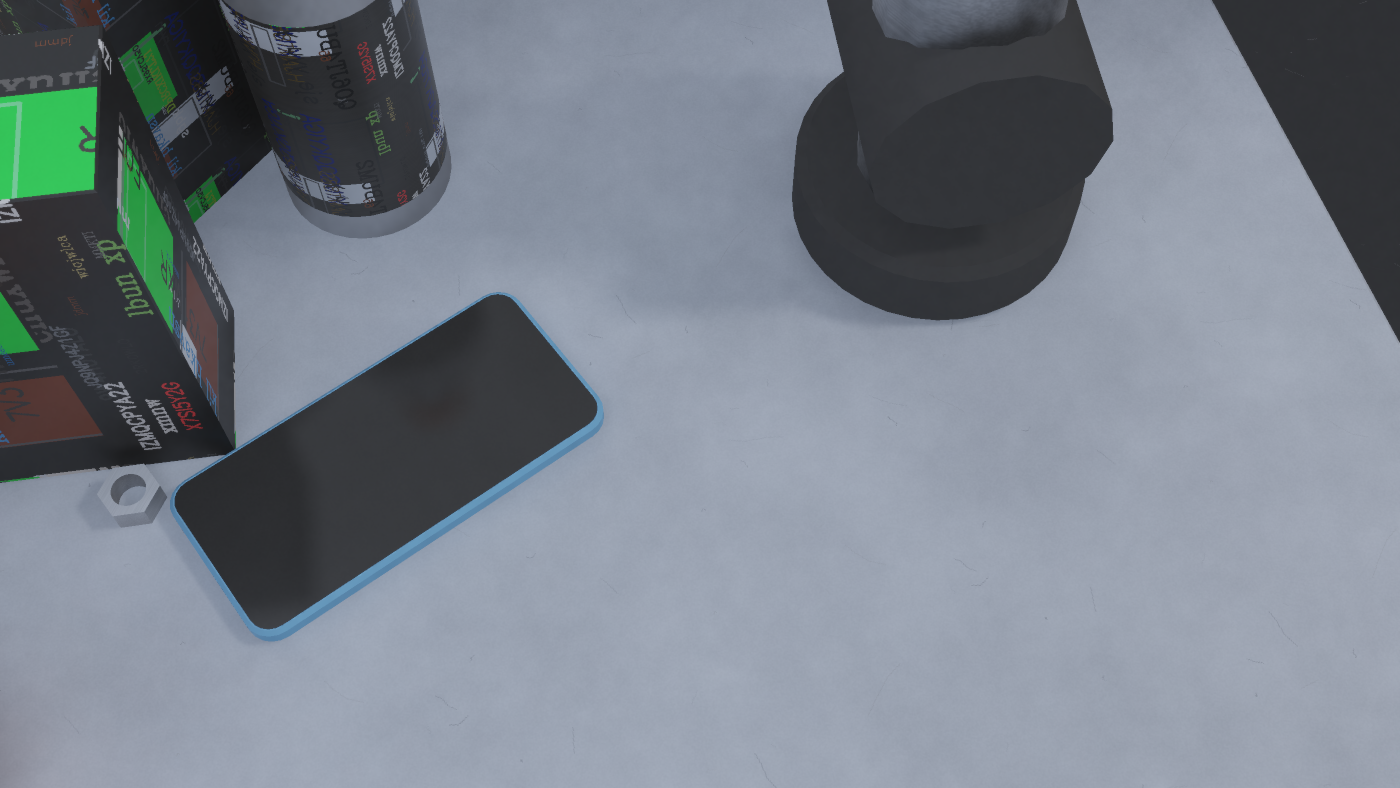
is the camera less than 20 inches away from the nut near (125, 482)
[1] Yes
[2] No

2

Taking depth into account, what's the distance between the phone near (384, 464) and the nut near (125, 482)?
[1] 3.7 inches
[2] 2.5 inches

1

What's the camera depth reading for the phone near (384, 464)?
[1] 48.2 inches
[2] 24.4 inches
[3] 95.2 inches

2

